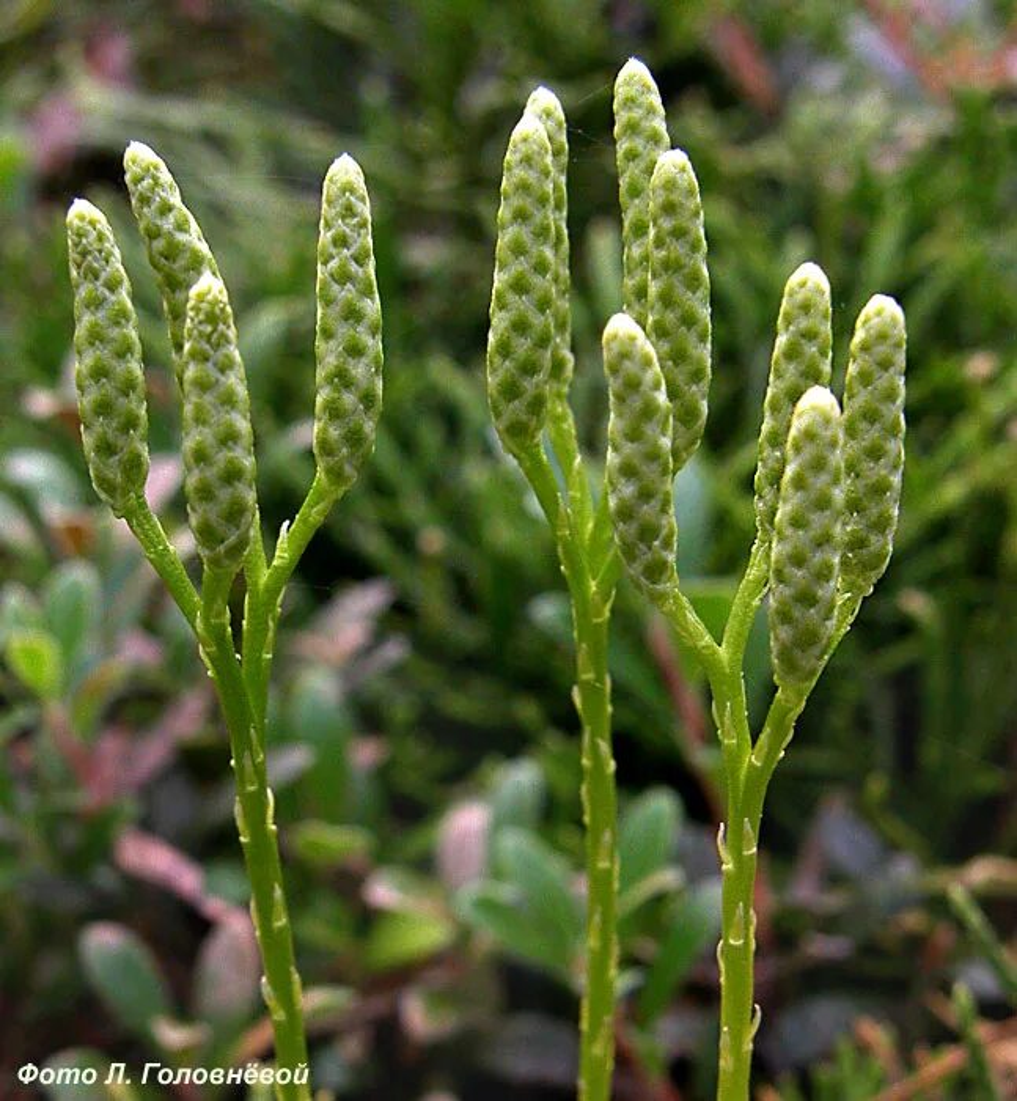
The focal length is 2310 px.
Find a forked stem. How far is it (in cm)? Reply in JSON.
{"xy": [255, 835], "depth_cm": 15.8}
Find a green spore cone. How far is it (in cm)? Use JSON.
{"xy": [346, 331], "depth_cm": 14.9}
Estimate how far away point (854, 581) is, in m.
0.15
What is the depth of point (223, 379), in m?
0.14
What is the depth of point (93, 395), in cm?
14.8
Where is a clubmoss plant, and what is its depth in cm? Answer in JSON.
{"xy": [225, 480], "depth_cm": 14.4}
